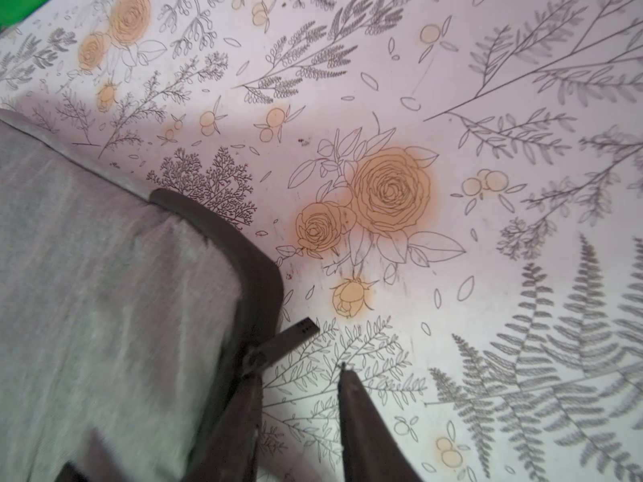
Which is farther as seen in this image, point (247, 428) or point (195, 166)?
point (195, 166)

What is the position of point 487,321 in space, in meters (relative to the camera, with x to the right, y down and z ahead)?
(0.078, 0.035, 0.136)

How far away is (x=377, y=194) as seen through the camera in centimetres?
14.7

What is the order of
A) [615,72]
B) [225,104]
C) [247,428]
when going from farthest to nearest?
[225,104], [615,72], [247,428]

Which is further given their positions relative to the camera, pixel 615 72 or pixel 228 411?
pixel 615 72

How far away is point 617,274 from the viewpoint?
12.7 centimetres

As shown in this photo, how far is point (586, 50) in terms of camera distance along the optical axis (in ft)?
0.424

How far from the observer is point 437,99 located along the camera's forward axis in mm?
141

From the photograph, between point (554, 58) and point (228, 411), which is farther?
point (554, 58)

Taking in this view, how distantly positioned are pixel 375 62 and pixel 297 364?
0.161m

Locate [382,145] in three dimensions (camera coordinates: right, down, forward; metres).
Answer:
(0.032, -0.048, 0.146)

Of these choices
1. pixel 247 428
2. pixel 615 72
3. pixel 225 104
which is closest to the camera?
pixel 247 428

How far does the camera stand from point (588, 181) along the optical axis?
0.423 feet

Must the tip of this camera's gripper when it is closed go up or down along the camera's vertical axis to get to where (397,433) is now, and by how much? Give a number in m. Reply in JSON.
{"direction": "down", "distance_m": 0.042}

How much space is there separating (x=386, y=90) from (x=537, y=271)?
10.9 cm

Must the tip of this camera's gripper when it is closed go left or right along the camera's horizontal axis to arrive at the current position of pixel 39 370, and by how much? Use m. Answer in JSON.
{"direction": "left", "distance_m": 0.138}

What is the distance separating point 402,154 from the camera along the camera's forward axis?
5.68 inches

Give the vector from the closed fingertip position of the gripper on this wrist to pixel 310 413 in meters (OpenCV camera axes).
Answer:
(0.001, 0.041, 0.058)

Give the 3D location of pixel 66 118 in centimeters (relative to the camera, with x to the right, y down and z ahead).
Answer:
(-20.2, -9.1, 19.4)

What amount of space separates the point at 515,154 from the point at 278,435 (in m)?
0.185

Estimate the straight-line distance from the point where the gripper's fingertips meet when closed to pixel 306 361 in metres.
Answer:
0.060

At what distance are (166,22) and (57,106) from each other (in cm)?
11.4

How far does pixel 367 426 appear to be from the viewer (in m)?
0.074

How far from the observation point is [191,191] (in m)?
0.170

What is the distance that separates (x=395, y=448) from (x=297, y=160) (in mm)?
130

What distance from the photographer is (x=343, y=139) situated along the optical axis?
0.150 m

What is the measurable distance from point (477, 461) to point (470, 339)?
53 millimetres
